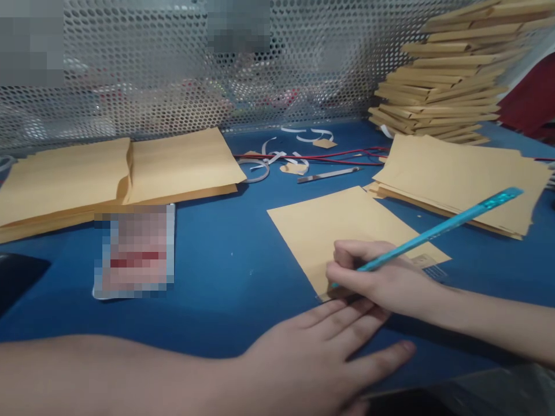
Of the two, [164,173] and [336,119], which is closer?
[164,173]

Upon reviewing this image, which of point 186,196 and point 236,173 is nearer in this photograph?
point 186,196

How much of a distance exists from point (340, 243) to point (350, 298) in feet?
0.285

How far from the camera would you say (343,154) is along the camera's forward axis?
0.406m

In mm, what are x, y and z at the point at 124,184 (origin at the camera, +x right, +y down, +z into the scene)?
(-274, -56, 315)

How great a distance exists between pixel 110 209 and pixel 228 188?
178 mm

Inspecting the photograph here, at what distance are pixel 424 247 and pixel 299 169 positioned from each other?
0.828 feet

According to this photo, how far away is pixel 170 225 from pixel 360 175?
34.2 cm

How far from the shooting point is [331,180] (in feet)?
1.138

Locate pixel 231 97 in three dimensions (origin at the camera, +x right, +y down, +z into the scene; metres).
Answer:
(-0.123, -0.391, 0.480)

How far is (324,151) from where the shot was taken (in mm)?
419

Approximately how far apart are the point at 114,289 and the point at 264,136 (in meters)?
0.477

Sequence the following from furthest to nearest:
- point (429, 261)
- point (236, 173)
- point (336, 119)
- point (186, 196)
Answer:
point (336, 119), point (236, 173), point (186, 196), point (429, 261)

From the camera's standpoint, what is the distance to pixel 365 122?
51.5 cm

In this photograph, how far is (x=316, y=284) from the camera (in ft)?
0.728

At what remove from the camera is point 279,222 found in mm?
277

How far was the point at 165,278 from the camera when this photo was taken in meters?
0.224

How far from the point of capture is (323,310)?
0.193 meters

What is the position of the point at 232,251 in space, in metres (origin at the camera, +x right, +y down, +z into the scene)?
(-0.062, 0.077, 0.247)

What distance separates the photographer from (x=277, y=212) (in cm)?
29.2

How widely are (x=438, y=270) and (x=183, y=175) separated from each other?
42.1 cm

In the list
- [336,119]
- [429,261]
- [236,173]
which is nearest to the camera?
[429,261]

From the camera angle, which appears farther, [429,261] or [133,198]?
[133,198]
